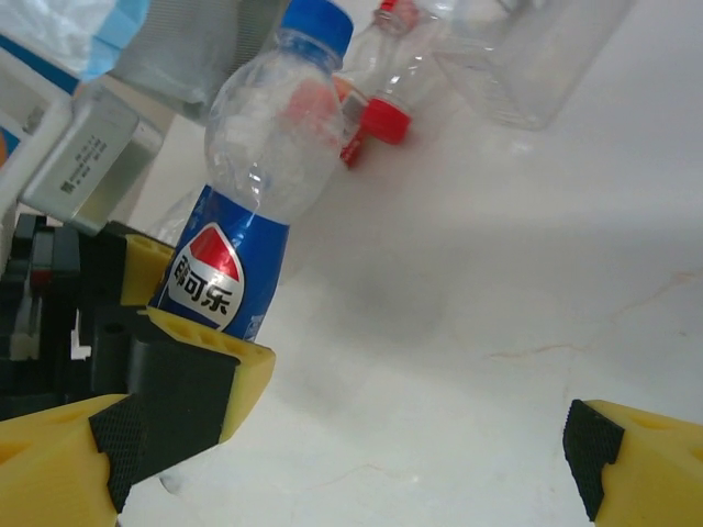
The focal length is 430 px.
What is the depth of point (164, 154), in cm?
67.1
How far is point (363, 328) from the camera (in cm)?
26.5
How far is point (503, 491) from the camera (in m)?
0.179
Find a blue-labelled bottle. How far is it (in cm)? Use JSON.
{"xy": [244, 220], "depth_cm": 17.9}
